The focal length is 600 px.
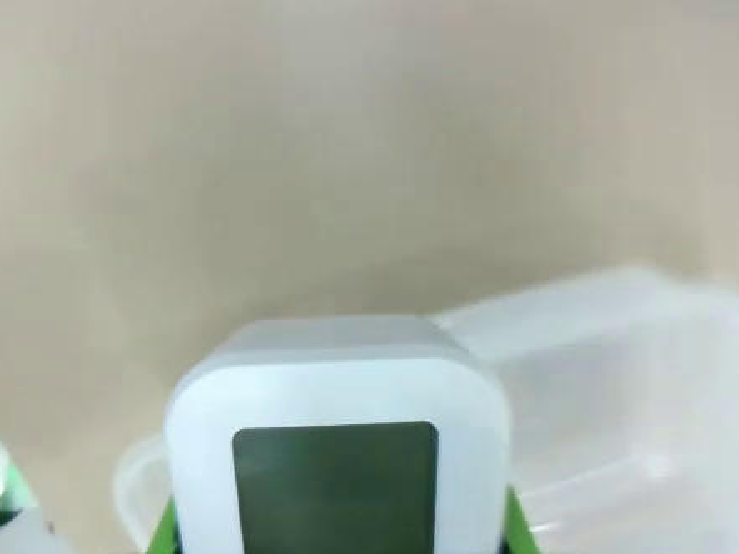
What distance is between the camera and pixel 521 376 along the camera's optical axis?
13.72 inches

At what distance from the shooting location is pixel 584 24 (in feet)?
0.942

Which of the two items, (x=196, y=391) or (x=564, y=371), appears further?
(x=564, y=371)

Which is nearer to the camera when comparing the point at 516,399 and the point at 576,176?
the point at 576,176

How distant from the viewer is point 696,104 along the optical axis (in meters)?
0.295

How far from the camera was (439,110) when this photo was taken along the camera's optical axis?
1.004ft

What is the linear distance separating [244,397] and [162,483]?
223 mm

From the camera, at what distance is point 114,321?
13.81 inches

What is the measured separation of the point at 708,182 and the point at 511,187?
119mm

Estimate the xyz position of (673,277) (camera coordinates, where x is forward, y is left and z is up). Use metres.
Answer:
(0.325, -0.178, 0.003)

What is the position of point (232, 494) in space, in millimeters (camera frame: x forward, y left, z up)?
(103, 25, -39)

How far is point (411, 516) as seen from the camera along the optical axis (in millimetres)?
105

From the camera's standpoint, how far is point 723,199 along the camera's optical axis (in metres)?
0.310

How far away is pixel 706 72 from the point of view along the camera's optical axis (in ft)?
0.949

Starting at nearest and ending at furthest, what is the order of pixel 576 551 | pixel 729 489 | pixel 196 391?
pixel 196 391
pixel 729 489
pixel 576 551

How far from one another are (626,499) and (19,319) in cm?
43.0

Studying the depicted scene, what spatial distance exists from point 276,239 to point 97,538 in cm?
28.8

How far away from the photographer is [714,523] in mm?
315

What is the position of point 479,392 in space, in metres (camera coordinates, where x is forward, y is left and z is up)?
(0.102, -0.019, -0.020)

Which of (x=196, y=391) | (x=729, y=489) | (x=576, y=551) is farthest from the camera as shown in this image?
(x=576, y=551)

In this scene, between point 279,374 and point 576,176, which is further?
point 576,176

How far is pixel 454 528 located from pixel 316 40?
259 mm

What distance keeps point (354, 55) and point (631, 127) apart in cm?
15.2
